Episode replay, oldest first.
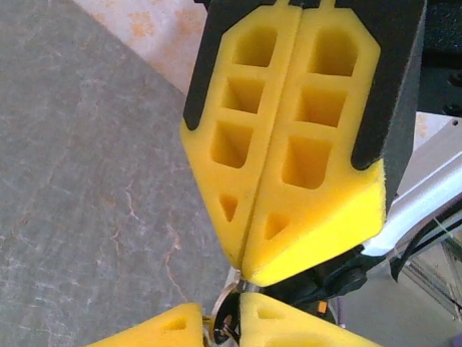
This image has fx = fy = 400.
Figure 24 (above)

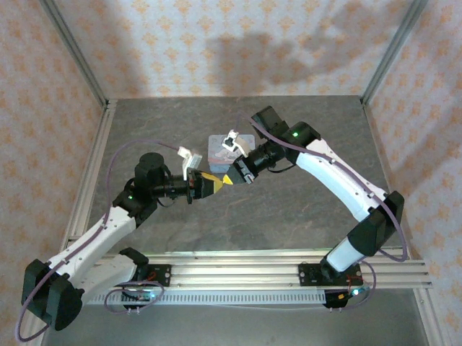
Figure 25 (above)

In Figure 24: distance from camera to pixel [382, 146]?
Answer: 8.0 cm
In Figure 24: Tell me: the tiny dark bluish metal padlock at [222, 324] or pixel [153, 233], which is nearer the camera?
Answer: The tiny dark bluish metal padlock at [222, 324]
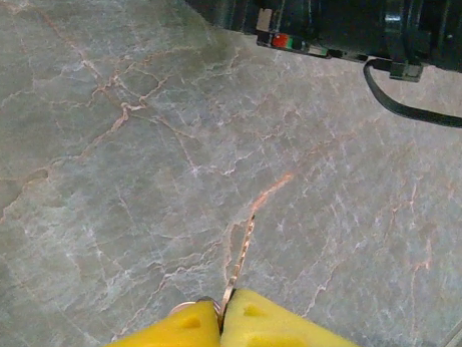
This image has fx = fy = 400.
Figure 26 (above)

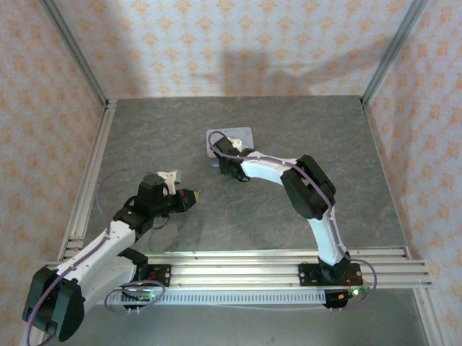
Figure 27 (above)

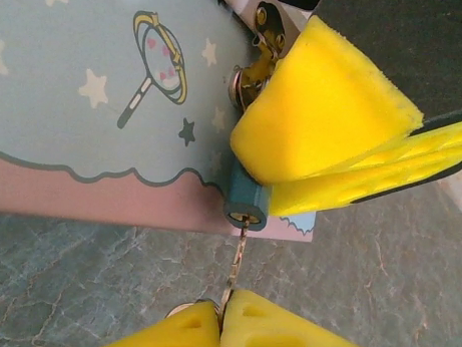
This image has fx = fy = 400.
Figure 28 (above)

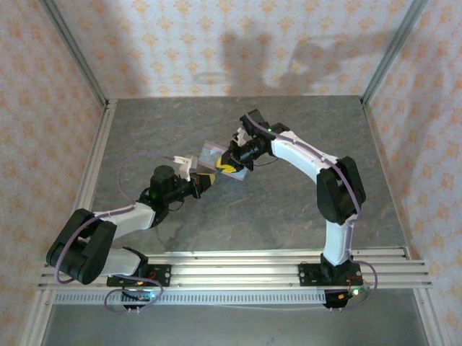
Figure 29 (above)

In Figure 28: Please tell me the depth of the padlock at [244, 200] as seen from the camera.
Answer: 9.7 cm
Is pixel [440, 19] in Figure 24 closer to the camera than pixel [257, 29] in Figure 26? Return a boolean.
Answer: True
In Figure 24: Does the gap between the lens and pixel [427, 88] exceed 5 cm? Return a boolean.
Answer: True
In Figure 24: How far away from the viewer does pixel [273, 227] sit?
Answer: 9.1 cm
